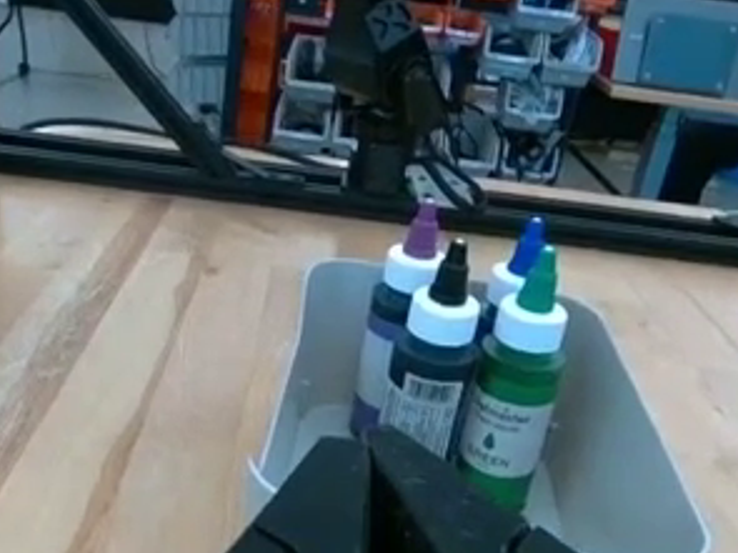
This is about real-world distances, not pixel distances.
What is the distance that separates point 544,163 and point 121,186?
71.38 inches

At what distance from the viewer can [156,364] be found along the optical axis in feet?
1.430

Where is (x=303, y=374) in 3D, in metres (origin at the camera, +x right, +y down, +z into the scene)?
(-0.032, 0.048, 0.395)

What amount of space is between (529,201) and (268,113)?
6.063ft

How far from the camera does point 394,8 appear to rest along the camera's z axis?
2.149ft

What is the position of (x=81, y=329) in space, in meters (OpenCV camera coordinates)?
(-0.167, 0.031, 0.457)

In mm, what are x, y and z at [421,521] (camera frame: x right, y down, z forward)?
(5, 23, 77)

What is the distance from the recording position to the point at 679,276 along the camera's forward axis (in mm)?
699

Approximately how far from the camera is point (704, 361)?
0.552m

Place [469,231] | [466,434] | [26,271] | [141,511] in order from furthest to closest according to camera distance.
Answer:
1. [469,231]
2. [26,271]
3. [466,434]
4. [141,511]

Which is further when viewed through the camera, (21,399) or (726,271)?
(726,271)

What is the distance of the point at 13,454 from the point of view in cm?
34.5

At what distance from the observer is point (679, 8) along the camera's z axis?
218.0 centimetres

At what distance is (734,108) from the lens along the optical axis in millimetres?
2194

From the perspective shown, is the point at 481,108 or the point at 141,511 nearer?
the point at 141,511

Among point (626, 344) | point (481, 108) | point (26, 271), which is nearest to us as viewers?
point (26, 271)

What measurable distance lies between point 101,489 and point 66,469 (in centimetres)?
2.1

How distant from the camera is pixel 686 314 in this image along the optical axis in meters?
0.626

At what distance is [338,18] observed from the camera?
25.68 inches

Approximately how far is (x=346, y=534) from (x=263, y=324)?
0.433 m

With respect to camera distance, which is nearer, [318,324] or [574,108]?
[318,324]

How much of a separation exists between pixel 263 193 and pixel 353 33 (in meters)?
0.151

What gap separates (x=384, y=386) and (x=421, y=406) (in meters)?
0.047
